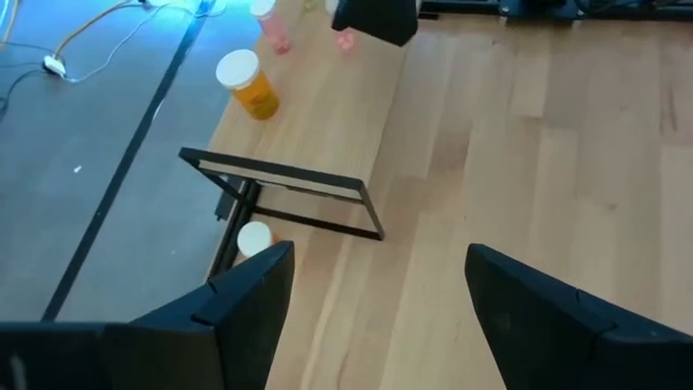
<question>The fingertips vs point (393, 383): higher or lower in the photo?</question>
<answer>higher</answer>
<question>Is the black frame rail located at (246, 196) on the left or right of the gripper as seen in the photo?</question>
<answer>left</answer>
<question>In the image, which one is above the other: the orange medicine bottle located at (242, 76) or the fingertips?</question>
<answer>the orange medicine bottle located at (242, 76)</answer>
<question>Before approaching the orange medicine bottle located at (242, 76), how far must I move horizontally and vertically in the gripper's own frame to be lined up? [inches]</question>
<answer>left 4.7; up 2.0</answer>
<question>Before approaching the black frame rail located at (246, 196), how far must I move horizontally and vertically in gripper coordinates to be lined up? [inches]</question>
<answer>left 6.5; down 4.7</answer>
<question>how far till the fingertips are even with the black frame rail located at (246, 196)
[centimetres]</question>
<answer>39.2</answer>
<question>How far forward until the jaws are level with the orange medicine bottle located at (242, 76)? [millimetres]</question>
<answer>278</answer>
